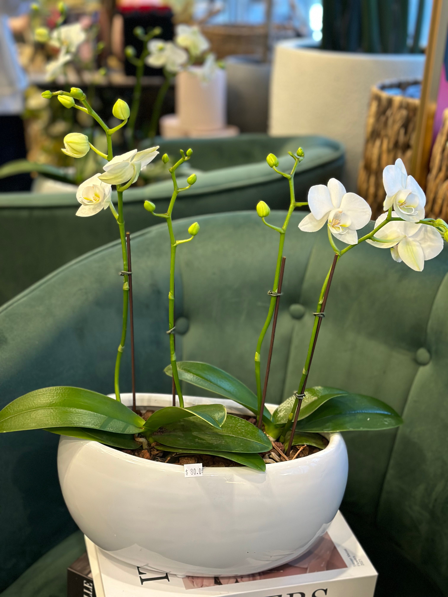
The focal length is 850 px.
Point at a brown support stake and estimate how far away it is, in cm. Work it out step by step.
Position in the image: (313, 351)
Edges: (288, 455), (336, 255)
Size in the image = √((336 - 288)² + (455 - 255)²) = 206 px
Physical size ≈ 23.6 cm
Distance from the camera = focal length · physical size / size in the image = 850 · 23.6 / 206 = 97.4 cm
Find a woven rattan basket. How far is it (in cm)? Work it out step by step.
Position in the image: (386, 139)
Edges: (372, 216), (401, 81)
Size in the image = √((401 - 372)² + (216 - 81)²) = 138 px
Physical size ≈ 26.3 cm
Distance from the camera = focal length · physical size / size in the image = 850 · 26.3 / 138 = 162.0 cm
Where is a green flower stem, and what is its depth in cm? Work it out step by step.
Position in the image: (276, 276)
Edges: (258, 415), (294, 156)
Size in the image = √((294 - 258)² + (415 - 156)²) = 261 px
Physical size ≈ 27.9 cm
Distance from the camera = focal length · physical size / size in the image = 850 · 27.9 / 261 = 90.9 cm
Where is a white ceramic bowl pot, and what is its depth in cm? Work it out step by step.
Position in the image: (201, 507)
Edges: (65, 499), (335, 511)
Size in the image = √((335 - 65)² + (511 - 499)²) = 270 px
Physical size ≈ 29.8 cm
Distance from the camera = focal length · physical size / size in the image = 850 · 29.8 / 270 = 93.8 cm
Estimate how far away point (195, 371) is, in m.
1.002
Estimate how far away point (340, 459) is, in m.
0.961
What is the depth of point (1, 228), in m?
1.602
